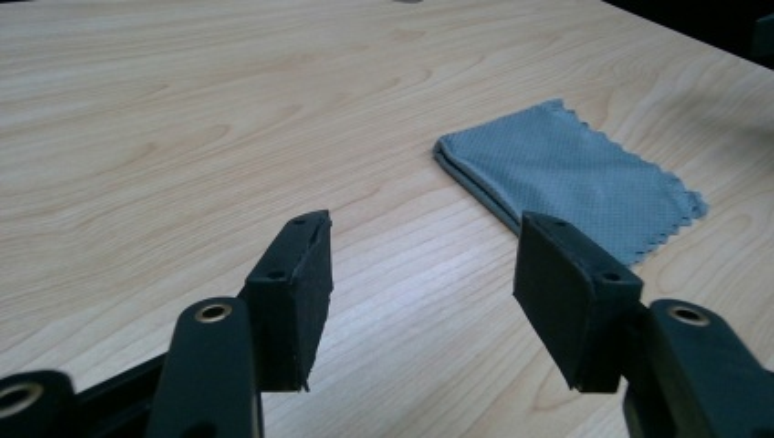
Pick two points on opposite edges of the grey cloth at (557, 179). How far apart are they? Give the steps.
Physical size ≈ 12.5 cm
Edges: (477, 127), (657, 245)
Size in the image = √((657 − 477)² + (245 − 127)²) = 215 px
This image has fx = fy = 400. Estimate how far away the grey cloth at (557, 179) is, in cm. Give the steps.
Depth = focal length × physical size / size in the image = 400 × 12.5 / 215 = 23.3 cm
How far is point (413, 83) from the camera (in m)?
0.308
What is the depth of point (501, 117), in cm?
28.2
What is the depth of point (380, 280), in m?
0.181
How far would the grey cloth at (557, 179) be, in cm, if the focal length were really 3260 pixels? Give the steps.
Depth = focal length × physical size / size in the image = 3260 × 12.5 / 215 = 189.5 cm
